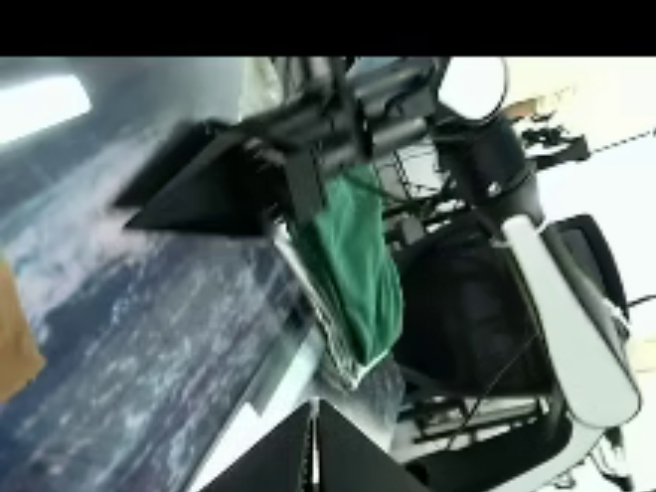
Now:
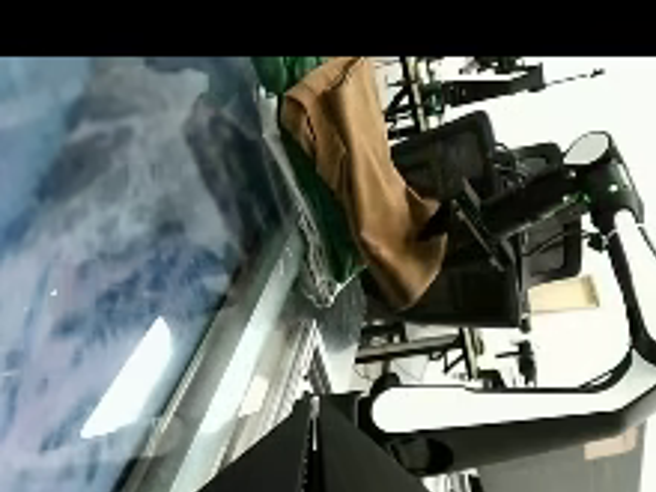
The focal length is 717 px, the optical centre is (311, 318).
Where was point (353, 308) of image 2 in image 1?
[389, 393]
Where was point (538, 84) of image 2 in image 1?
[583, 154]
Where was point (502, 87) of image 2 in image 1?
[548, 160]
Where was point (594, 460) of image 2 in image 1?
out of view
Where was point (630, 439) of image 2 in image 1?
out of view
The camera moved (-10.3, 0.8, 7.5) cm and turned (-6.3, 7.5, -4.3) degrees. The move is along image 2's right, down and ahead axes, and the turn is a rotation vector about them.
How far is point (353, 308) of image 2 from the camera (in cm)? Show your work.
Match in image 1: (389, 393)
Lens distortion: small
With the camera's turn undone = (389, 393) rotated by (6.3, -7.5, 4.3) degrees = (292, 316)
Shift in x = 292 - 353 = -61 px
Pixels from centre = 292 - 311 = -19 px
Depth = (focal length × move right - pixels from centre × move ahead) / shift = (717 × (-10.3) - (-19) × 7.5) / (-61) = (-7385.1 - (-142.5)) / (-61) = -7242.6 / (-61) = 118.7 cm
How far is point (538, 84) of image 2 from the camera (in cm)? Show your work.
Match in image 1: (583, 154)
Lens distortion: small
With the camera's turn undone = (583, 154) rotated by (6.3, -7.5, 4.3) degrees = (501, 95)
Shift in x = 501 - 538 = -37 px
Pixels from centre = 501 - 311 = 190 px
Depth = (focal length × move right - pixels from centre × move ahead) / shift = (717 × (-10.3) - 190 × 7.5) / (-37) = (-7385.1 - 1425) / (-37) = -8810.1 / (-37) = 238.1 cm
